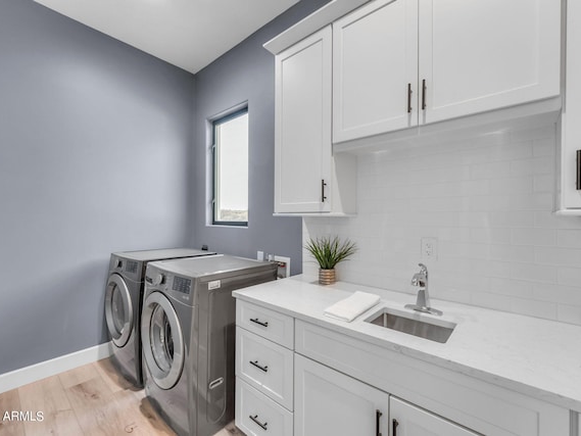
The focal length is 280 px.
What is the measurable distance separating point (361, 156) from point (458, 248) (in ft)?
2.55

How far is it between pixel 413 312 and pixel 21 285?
2.79 meters

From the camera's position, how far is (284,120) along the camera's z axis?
185 centimetres

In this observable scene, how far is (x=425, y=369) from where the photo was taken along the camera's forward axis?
37.1 inches

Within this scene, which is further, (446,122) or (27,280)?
(27,280)

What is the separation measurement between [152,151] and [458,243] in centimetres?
284

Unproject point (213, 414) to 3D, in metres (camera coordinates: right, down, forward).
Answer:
(-0.46, 1.19, 1.72)

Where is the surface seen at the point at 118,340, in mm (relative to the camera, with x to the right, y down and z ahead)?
(-1400, 1001, 2345)

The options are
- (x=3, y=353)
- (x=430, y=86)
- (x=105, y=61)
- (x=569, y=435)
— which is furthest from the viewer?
(x=105, y=61)

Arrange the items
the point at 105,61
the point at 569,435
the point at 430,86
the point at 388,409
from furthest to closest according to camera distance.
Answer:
the point at 105,61, the point at 430,86, the point at 388,409, the point at 569,435

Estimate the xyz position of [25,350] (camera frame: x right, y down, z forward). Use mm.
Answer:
(-2058, 1030, 2244)

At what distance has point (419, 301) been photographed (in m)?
1.35

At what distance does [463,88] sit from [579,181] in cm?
53

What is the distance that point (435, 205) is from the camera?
150 cm

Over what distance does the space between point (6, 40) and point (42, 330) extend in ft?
7.30

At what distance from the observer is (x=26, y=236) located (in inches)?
87.8

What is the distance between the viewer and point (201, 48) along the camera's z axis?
9.14 feet

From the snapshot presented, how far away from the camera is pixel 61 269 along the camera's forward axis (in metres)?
2.40

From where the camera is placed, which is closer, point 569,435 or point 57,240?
point 569,435

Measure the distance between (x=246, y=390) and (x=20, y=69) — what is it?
282cm

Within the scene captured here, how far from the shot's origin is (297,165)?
178 centimetres

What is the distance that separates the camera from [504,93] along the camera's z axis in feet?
3.43
